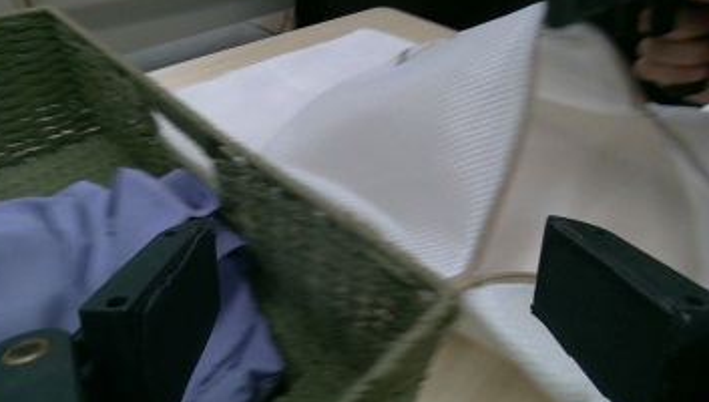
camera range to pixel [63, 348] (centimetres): 5.8
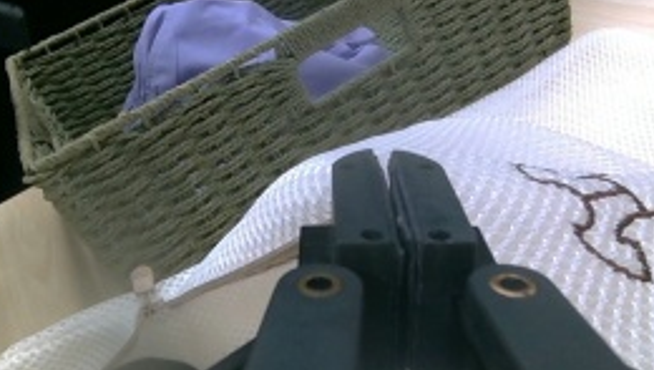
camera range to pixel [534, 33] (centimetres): 38.8
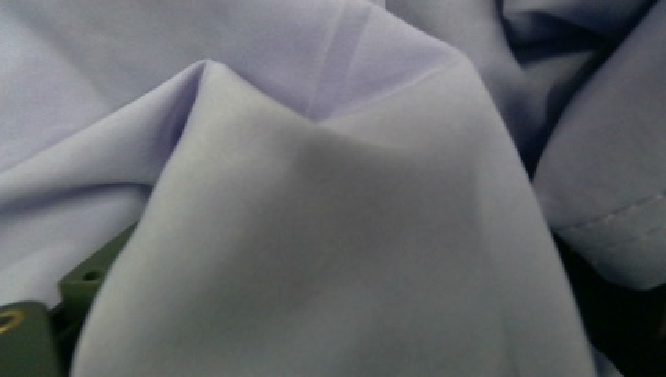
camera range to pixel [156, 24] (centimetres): 9.6
